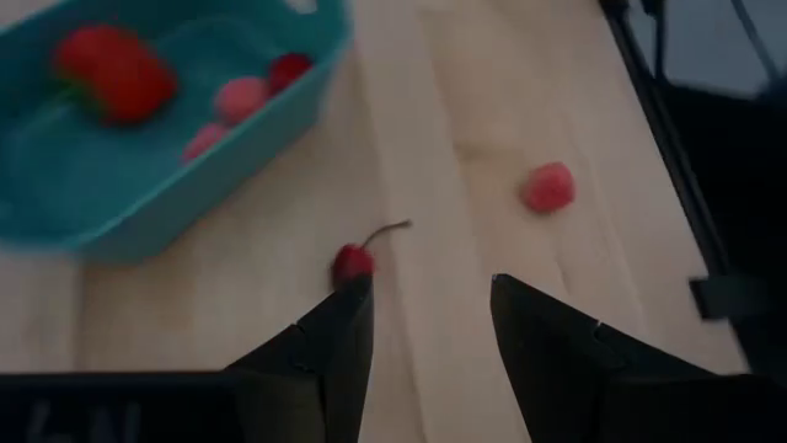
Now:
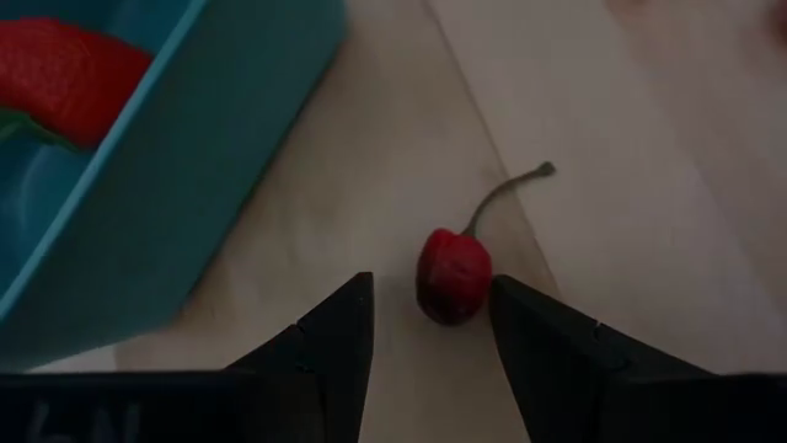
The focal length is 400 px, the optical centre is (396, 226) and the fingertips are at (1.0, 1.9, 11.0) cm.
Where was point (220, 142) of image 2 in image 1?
[239, 168]
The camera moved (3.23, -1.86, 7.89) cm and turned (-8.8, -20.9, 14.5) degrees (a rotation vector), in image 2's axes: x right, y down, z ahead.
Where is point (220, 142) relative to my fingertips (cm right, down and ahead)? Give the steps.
In image 1: (239, 168)
Lens distortion: small
With the camera's turn undone = (239, 168) rotated by (8.8, 20.9, -14.5) degrees = (373, 132)
Shift in x = 373 - 220 = 153 px
Pixels from centre = 373 - 396 = -23 px
Depth = (focal length * move right - pixels from centre * move ahead) / shift = (400 * 3.23 - (-23) * 7.89) / 153 = (1292 - (-181.47)) / 153 = 1473.47 / 153 = 9.6 cm
Right of the camera = (x - centre x) * depth / focal length = (220 - 396) * 9.6 / 400 = -4.2 cm
Down from the camera = (y - centre y) * depth / focal length = (142 - 226) * 9.6 / 400 = -2.0 cm
Offset = (right, down, depth) - fingertips = (-4.2, -2.0, 9.6) - (1.0, 1.9, 11.0) = (-5.2, -3.9, -1.4) cm
Would the fingertips close on that exact spot? no
